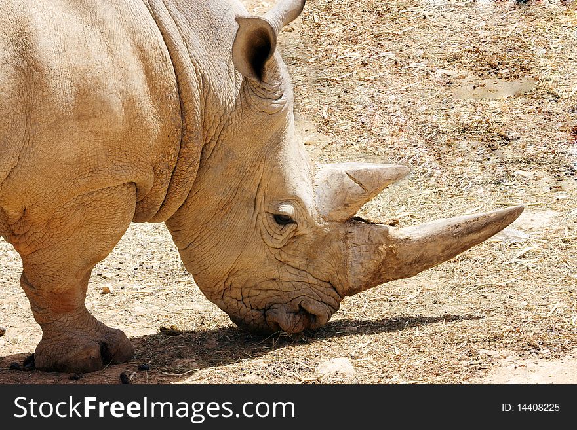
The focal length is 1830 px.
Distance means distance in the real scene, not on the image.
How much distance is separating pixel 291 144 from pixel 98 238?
60.9 inches

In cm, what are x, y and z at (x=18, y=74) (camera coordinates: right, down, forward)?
(-137, -71, 927)

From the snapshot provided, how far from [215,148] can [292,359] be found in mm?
1411

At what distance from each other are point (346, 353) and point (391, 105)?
34.9 ft

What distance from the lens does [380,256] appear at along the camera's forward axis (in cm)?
1212

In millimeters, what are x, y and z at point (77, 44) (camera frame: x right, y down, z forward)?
(-1104, -893, 9562)

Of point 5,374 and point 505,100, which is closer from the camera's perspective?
point 5,374

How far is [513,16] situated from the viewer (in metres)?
24.0

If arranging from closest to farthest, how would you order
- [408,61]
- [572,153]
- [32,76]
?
[32,76], [572,153], [408,61]

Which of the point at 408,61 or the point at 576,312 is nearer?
the point at 576,312

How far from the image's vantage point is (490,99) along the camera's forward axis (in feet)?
69.7

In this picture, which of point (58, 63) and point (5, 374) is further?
point (5, 374)

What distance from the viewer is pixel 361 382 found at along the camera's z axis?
34.6 ft

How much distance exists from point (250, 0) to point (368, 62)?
10.6 feet

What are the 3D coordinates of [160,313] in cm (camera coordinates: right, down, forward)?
(-103, 79, 1470)

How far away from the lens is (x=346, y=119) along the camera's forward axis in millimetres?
21922

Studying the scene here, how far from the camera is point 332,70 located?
2386cm

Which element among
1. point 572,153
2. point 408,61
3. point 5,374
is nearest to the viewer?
point 5,374

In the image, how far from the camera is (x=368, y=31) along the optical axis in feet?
81.3

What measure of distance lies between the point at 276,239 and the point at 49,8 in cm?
287

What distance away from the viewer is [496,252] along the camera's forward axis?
15.4 metres

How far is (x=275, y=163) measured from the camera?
11500 mm

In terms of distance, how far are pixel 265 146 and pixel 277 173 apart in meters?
0.22
